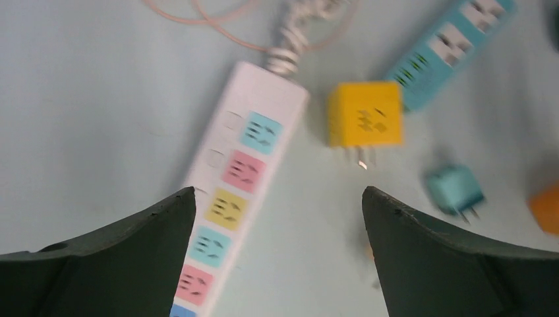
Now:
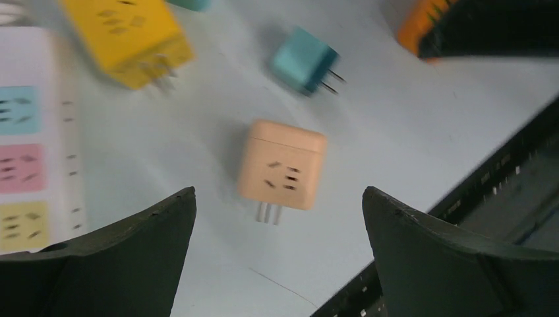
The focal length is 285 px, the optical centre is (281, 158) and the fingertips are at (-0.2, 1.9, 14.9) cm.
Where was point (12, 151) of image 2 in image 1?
[246, 159]
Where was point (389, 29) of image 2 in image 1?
[525, 194]
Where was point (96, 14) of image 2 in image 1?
[357, 110]
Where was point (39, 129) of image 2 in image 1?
[269, 153]
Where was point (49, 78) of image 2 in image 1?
[292, 123]
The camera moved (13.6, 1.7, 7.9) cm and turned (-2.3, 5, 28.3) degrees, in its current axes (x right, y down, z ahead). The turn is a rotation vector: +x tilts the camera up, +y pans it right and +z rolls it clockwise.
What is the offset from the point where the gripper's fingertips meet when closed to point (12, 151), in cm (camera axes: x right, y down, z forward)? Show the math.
Match in image 1: (246, 159)
Lens distortion: small
Without the rotation = (246, 159) rotated by (2.3, -5, -28.3) degrees = (223, 171)
Disparity in x = 223 - 12 = 211 px
Pixels from centre = 223 - 281 = -58 px
Depth = (focal length * move right - pixels from centre * move ahead) / disparity = (285 * 13.6 - (-58) * 7.9) / 211 = (3876 - (-458.2)) / 211 = 4334.2 / 211 = 20.5 cm
Right of the camera ~ -19.6 cm
Down from the camera ~ -0.5 cm
Offset = (right, down, depth) - fingertips = (-19.6, -0.5, 20.5) - (-0.2, 1.9, 14.9) = (-19.4, -2.4, 5.6) cm
Between the fingers? no
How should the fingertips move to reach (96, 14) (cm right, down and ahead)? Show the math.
Match in image 1: (357, 110)
Lens distortion: small
Without the rotation = (357, 110) rotated by (2.3, -5, -28.3) degrees = (298, 75)
Disparity in x = 298 - 96 = 202 px
Pixels from centre = 298 - 281 = 17 px
Depth = (focal length * move right - pixels from centre * move ahead) / disparity = (285 * 13.6 - 17 * 7.9) / 202 = (3876 - 134.3) / 202 = 3741.7 / 202 = 18.5 cm
Right of the camera ~ -12.2 cm
Down from the camera ~ -9.5 cm
Offset = (right, down, depth) - fingertips = (-12.2, -9.5, 18.5) - (-0.2, 1.9, 14.9) = (-12.0, -11.4, 3.6) cm
Between the fingers? no
